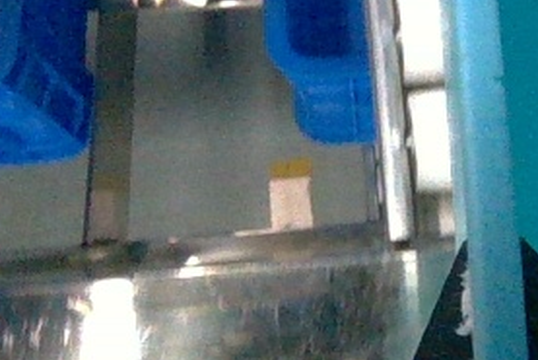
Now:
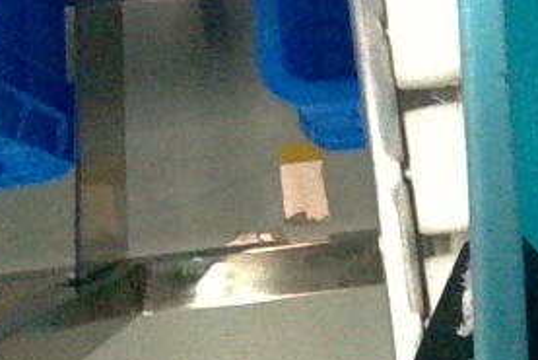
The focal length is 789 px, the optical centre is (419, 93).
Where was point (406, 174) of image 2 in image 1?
[393, 27]
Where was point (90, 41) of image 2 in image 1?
[108, 38]
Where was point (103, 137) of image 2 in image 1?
[113, 125]
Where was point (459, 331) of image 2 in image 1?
on the gripper
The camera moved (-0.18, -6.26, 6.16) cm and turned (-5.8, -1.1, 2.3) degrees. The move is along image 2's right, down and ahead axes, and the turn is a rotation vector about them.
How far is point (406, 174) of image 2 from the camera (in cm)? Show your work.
Same point in image 1: (393, 27)
Lens distortion: small
Without the rotation = (393, 27) rotated by (5.8, 1.1, -2.3) degrees = (404, -54)
Disparity in y = -54 - 174 = -228 px
Pixels from centre = -54 - 93 = -147 px
Depth = (focal length * move down - pixels from centre * move ahead) / disparity = (789 * (-6.26) - (-147) * 6.16) / (-228) = (-4939.14 - (-905.52)) / (-228) = -4033.62 / (-228) = 17.7 cm
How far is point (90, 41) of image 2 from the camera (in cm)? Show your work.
Same point in image 1: (108, 38)
Lens distortion: small
Without the rotation = (108, 38) rotated by (5.8, 1.1, -2.3) degrees = (118, -30)
Disparity in y = -30 - 41 = -71 px
Pixels from centre = -30 - 93 = -123 px
Depth = (focal length * move down - pixels from centre * move ahead) / disparity = (789 * (-6.26) - (-123) * 6.16) / (-71) = (-4939.14 - (-757.68)) / (-71) = -4181.46 / (-71) = 58.9 cm
